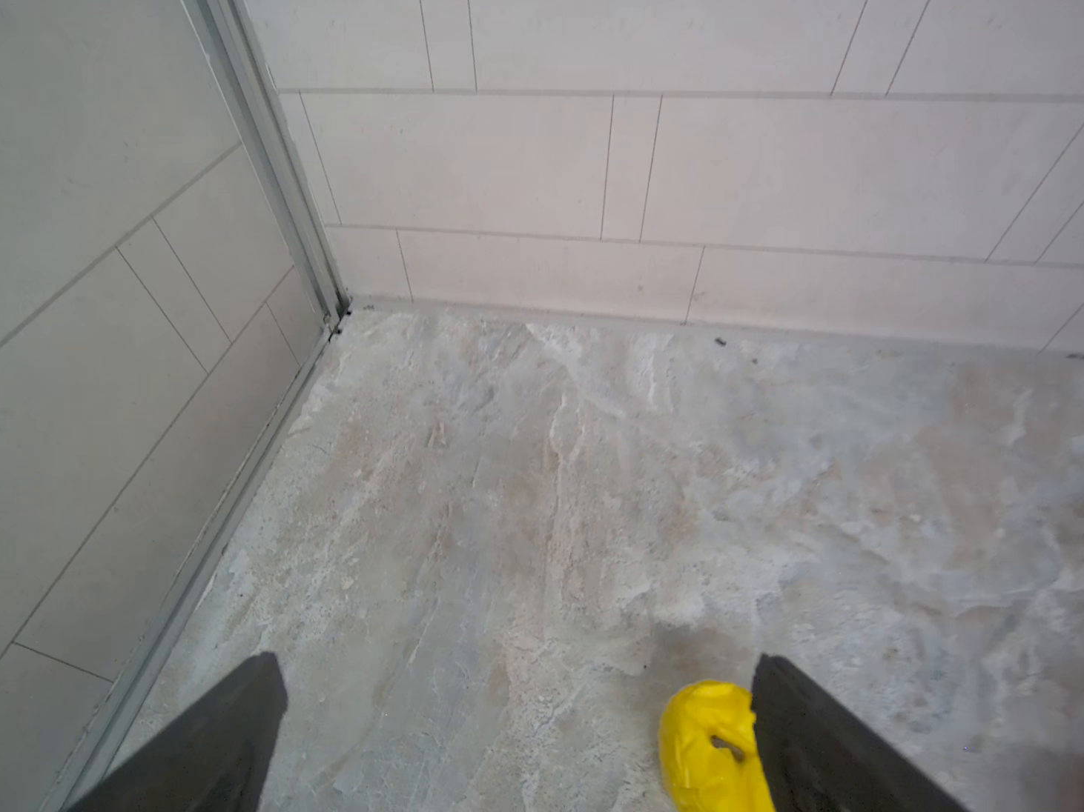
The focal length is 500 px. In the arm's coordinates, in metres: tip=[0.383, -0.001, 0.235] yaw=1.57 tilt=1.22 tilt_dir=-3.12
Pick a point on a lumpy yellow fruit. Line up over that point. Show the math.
Lumpy yellow fruit: at (713, 776)
Where the gripper would land: (542, 804)
Error right in the picture ≈ 0.086 m
Error up in the picture ≈ 0.007 m
Picture right, in the arm's axes = (cos(yaw), sin(yaw)) = (cos(1.57), sin(1.57)) = (0.001, 1.000)
Picture up, in the arm's axes = (-sin(yaw), cos(yaw)) = (-1.000, 0.001)
Move = error right × picture right + error up × picture up = 0.086 × (0.001, 1.000) + 0.007 × (-1.000, 0.001) = (-0.007, 0.086) m
Target = tip + move = (0.383, -0.001) + (-0.007, 0.086) = (0.376, 0.085) m
Length of the move = √((-0.007)² + 0.086²) = 0.086 m
Lined up already (within 0.02 m)? 0.086 ≥ 0.02, so no
